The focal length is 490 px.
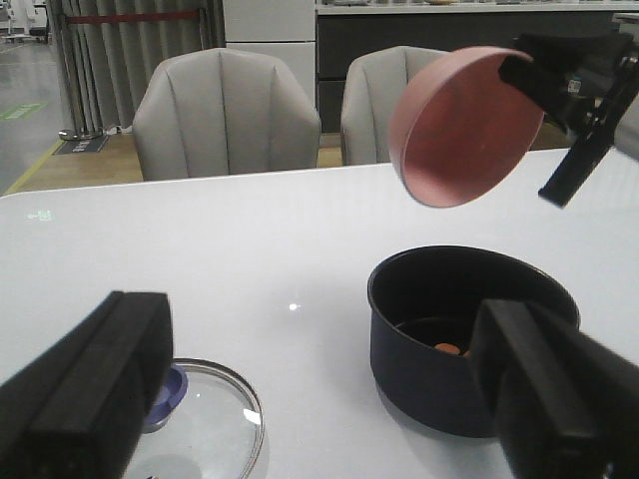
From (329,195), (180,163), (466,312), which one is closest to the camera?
(466,312)

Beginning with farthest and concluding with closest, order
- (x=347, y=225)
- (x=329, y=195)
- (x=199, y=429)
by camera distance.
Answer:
(x=329, y=195)
(x=347, y=225)
(x=199, y=429)

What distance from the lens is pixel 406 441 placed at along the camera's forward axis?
392 millimetres

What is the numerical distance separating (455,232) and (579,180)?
0.39 m

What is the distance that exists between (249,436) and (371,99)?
3.650ft

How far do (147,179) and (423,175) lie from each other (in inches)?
37.57

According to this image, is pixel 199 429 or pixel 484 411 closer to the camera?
pixel 484 411

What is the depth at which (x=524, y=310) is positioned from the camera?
0.11m

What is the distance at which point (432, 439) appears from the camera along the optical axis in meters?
0.39

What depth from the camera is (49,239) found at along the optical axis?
703 mm

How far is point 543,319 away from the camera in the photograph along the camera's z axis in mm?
102

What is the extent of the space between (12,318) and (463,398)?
0.47 metres

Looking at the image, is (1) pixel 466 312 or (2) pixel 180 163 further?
(2) pixel 180 163

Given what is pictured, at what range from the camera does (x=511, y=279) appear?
457 mm

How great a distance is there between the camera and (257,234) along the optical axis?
28.25 inches

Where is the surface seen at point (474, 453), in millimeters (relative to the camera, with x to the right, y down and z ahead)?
(118, 179, 381)

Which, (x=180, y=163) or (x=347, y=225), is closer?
(x=347, y=225)

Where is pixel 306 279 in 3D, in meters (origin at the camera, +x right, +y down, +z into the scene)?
(-0.017, 0.074, 0.604)

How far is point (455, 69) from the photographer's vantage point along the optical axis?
0.34m

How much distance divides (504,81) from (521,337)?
309 mm

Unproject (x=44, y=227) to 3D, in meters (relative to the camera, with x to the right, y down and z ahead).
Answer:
(-0.409, 0.011, 0.738)

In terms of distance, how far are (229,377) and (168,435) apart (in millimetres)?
70

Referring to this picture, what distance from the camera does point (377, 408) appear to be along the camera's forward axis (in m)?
0.42
